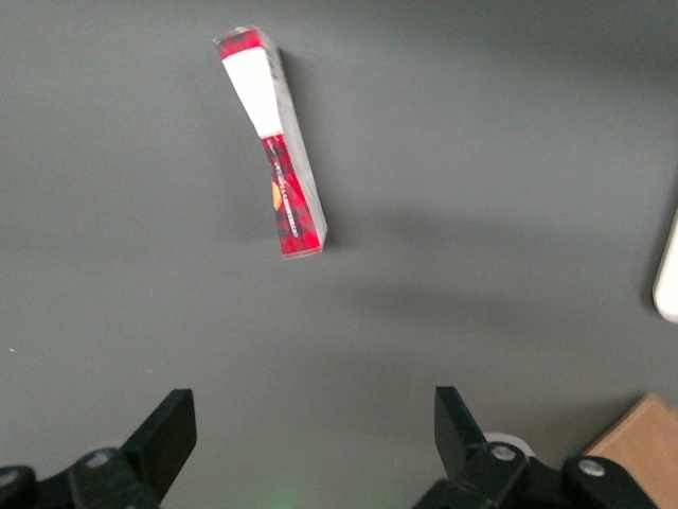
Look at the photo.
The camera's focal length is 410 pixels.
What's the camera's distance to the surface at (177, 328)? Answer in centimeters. 57.3 cm
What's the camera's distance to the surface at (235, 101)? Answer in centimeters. 47.4 cm
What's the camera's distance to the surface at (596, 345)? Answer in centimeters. 54.3 cm
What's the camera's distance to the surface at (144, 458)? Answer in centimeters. 11.3 cm
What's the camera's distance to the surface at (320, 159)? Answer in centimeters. 48.9 cm
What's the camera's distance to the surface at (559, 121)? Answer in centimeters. 46.0 cm
